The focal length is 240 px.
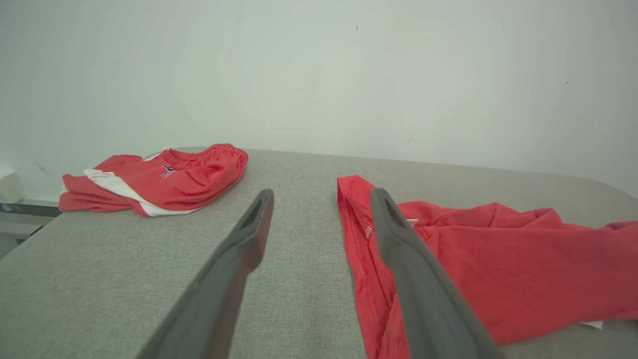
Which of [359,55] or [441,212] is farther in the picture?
[359,55]

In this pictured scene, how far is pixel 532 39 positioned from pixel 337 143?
525 mm

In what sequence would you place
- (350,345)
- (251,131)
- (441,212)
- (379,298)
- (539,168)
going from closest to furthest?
(350,345) < (379,298) < (441,212) < (251,131) < (539,168)

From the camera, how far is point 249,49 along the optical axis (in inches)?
21.33

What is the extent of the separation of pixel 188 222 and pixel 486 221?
32.7 centimetres

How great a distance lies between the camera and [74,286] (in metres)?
0.204

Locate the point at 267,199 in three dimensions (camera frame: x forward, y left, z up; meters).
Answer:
(0.100, 0.022, -0.004)

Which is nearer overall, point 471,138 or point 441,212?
point 441,212

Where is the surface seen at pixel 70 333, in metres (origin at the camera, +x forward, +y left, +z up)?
(0.170, 0.192, -0.110)

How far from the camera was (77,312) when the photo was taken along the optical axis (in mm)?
184

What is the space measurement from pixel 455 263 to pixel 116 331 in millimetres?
284

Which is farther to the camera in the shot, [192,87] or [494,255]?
[192,87]

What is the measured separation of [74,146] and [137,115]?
0.222 m

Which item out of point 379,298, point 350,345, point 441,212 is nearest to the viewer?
point 350,345

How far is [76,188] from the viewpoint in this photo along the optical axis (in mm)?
303

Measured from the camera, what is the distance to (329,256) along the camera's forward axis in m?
0.248

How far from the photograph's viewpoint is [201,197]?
0.284 meters

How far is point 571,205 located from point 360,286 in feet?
1.402

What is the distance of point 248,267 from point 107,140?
790 millimetres

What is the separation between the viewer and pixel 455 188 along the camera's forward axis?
1.301 feet

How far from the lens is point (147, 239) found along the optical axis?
25.3cm

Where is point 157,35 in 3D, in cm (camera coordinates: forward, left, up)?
(52.3, 36.7, 35.1)

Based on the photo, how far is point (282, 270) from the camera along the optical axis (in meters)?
0.232
